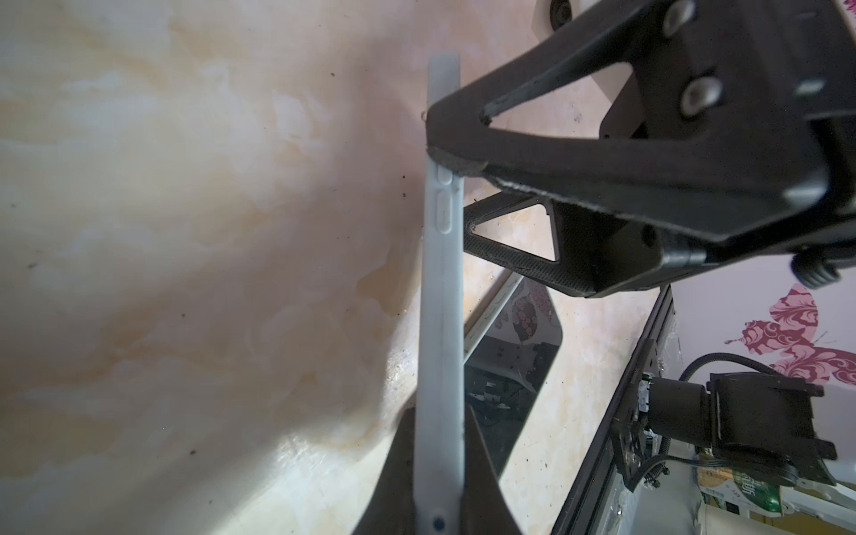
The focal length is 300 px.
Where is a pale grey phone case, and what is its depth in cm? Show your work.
Location: (440, 324)
Edges: (419, 346), (463, 346)
Size in pixels = 463 - 419 = 44 px
True size ≈ 1.0 cm
Depth = focal length · true size / size in pixels = 300 · 1.0 / 44 = 6.8 cm
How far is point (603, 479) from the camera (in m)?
0.299
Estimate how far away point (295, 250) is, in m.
0.115
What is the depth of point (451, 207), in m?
0.080
